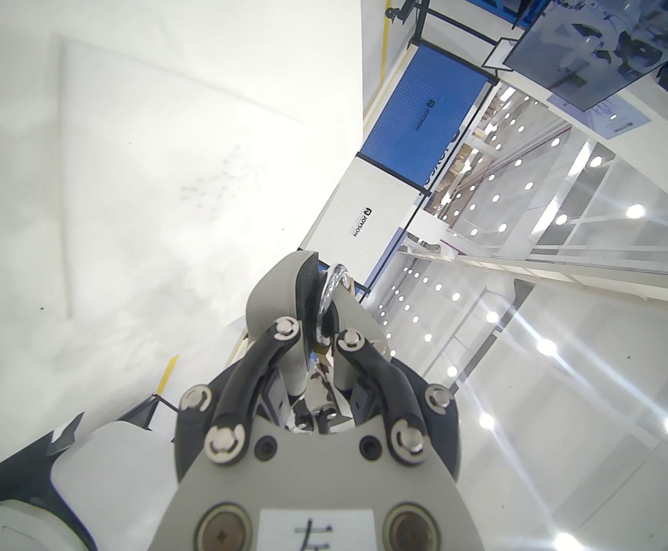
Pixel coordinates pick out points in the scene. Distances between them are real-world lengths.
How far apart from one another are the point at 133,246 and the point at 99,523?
1.443ft

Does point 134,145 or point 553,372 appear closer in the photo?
point 134,145

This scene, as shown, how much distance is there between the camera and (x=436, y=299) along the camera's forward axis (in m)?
9.60

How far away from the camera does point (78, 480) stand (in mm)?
347

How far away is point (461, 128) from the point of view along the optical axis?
9.645 ft

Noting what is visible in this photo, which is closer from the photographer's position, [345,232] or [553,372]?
[345,232]

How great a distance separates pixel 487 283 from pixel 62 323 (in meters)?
9.49

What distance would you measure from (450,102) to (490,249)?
6121 mm

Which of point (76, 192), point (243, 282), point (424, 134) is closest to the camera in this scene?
point (76, 192)

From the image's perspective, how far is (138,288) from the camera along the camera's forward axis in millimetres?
248

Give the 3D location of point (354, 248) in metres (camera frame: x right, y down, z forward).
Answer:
(0.395, -0.376, 3.384)

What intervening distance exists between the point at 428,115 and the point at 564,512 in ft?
27.71

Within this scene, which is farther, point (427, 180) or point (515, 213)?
point (515, 213)

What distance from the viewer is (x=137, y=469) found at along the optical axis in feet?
1.32

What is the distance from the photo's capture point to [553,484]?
5.12 metres

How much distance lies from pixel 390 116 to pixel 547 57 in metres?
1.68

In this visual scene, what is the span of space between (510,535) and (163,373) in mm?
8719

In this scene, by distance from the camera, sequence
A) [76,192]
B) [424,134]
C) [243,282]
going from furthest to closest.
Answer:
[424,134]
[243,282]
[76,192]

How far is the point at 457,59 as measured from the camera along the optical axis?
111.14 inches

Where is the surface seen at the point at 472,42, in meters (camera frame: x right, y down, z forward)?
(1.583, -2.510, 2.469)

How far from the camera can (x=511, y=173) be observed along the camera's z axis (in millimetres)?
7640

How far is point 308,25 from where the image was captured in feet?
0.79

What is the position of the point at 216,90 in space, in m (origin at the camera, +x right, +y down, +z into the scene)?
(-0.087, -0.150, 0.194)
